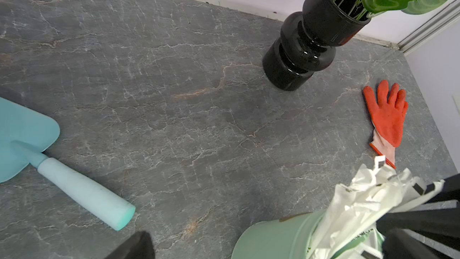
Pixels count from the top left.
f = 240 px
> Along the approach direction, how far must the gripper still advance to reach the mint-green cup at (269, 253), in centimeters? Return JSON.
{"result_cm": 8.2}
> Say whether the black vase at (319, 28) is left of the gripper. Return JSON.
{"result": false}
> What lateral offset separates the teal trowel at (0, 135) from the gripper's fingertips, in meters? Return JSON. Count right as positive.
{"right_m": -0.266}
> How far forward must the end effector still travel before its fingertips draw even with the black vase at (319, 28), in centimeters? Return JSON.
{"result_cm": 28.5}
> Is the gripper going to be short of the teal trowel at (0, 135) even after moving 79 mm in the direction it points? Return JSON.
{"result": true}
